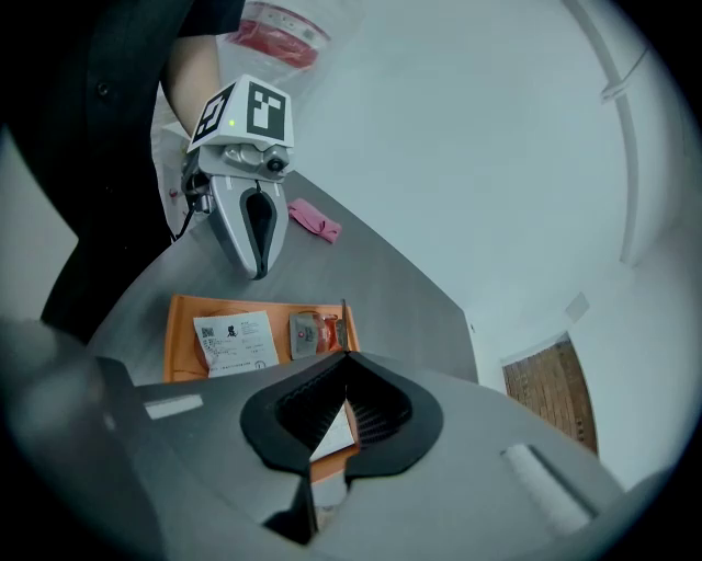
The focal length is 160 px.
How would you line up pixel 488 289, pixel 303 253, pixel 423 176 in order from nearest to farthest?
pixel 303 253 < pixel 423 176 < pixel 488 289

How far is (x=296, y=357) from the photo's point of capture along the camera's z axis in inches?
7.28

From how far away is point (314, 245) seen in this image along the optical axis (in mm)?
418

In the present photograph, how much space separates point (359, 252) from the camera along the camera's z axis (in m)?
0.524

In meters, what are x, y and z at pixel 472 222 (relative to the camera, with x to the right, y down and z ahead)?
(0.479, -0.208, 0.551)

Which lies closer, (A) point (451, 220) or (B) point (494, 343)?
(A) point (451, 220)

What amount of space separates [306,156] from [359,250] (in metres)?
0.396

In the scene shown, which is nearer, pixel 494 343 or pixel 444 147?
pixel 444 147

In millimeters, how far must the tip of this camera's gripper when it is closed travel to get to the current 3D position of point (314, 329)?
123

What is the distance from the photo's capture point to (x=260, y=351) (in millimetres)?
165

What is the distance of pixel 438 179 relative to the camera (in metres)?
0.481

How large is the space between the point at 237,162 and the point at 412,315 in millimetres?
573

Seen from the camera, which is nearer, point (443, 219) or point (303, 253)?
point (303, 253)

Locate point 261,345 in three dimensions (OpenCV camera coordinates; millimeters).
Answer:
(-103, 81, 168)

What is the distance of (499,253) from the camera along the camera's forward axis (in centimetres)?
60.3

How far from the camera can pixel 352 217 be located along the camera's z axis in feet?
2.021

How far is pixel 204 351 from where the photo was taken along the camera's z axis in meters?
0.126

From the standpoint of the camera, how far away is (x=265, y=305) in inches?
7.75

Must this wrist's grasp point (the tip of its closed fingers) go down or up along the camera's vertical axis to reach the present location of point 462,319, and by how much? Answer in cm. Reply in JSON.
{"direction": "down", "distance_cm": 20.0}

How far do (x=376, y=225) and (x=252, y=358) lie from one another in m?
0.615

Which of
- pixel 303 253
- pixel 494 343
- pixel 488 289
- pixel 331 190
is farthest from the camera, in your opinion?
pixel 494 343

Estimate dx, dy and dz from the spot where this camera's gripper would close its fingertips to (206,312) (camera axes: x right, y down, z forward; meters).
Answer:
(-0.155, -0.011, 0.042)

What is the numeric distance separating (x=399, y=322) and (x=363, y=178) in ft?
1.643

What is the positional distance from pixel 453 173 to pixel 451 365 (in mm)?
695

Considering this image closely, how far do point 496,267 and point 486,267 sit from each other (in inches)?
2.20

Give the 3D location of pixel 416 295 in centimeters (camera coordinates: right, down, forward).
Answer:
(25.4, 7.7, 61.6)

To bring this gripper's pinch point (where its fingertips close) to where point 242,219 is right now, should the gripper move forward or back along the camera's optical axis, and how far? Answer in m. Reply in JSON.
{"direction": "forward", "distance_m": 0.032}
